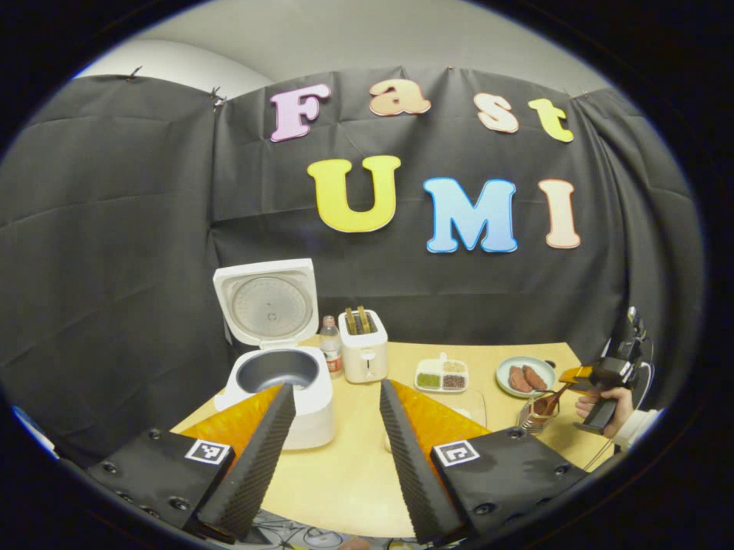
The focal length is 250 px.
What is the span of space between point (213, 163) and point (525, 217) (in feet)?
5.119

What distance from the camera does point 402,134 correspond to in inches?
34.35

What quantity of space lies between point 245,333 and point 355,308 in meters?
0.520

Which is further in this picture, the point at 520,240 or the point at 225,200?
the point at 225,200

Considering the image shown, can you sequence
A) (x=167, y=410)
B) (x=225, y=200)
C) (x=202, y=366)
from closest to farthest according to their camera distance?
1. (x=167, y=410)
2. (x=202, y=366)
3. (x=225, y=200)

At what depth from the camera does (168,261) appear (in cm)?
81.3

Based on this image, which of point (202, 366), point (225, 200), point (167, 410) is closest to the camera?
point (167, 410)

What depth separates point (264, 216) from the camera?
104.4 centimetres

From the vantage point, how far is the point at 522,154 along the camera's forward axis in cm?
77.5

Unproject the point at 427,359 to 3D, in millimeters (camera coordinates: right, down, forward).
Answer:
(239, 360, 872)

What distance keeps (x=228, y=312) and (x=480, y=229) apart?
0.949 m

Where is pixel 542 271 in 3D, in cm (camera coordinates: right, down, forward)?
(76.3, -2.4, 86.6)

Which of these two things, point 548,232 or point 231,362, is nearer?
point 548,232

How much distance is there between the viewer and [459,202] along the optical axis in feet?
2.929

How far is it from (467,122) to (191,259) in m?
1.427

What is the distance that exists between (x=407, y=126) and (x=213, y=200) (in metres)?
1.039

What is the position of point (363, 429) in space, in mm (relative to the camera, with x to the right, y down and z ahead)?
(2, 465, 537)

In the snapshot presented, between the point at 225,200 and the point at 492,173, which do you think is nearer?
the point at 492,173

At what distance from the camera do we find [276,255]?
3.502ft

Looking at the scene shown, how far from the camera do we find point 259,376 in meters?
0.619

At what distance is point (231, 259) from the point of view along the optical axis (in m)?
1.095

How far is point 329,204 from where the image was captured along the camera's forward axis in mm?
985

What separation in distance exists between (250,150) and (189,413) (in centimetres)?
151.9
